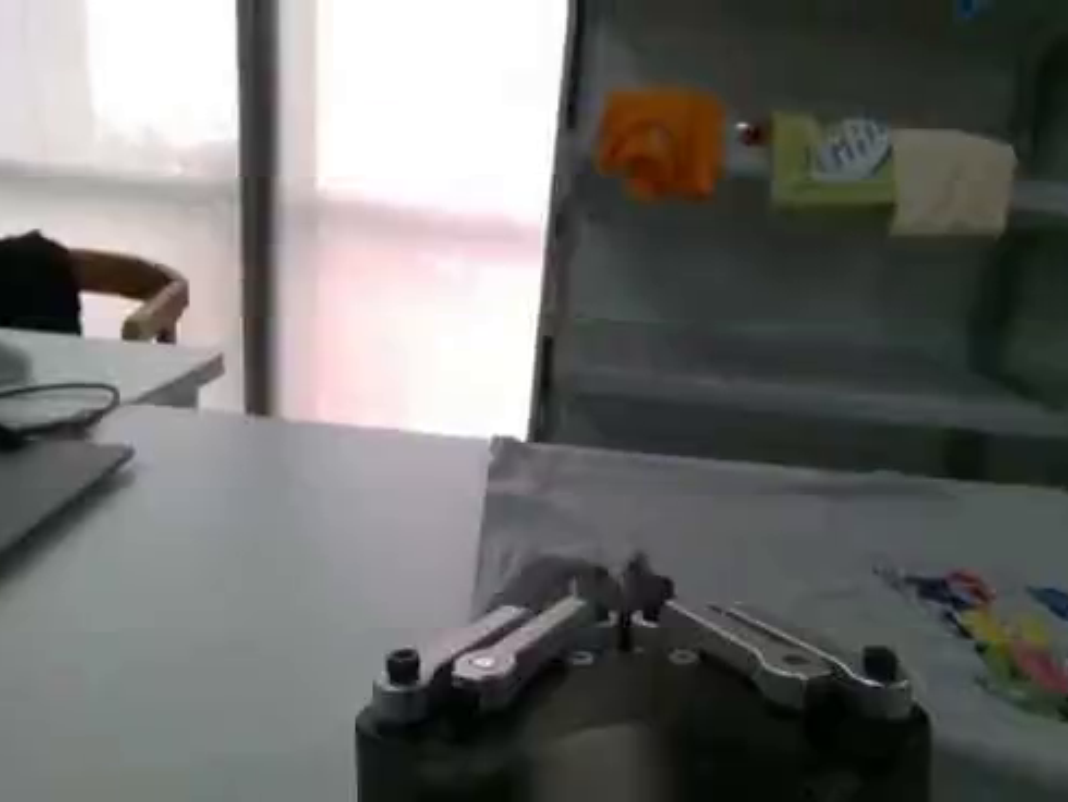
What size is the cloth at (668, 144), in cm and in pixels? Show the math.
Actual span ≈ 18.8 cm
Edge pixels: (598, 144), (724, 144)
Span in the image = 724 − 598 = 126 px
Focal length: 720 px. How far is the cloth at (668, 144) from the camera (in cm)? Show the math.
Depth = focal length × actual span ÷ span in the image = 720 × 18.8 ÷ 126 = 107.4 cm
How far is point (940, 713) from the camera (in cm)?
32.9
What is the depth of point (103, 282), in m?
1.554
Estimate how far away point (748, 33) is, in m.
1.396
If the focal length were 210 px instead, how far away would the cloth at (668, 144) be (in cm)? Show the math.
Depth = focal length × actual span ÷ span in the image = 210 × 18.8 ÷ 126 = 31.3 cm
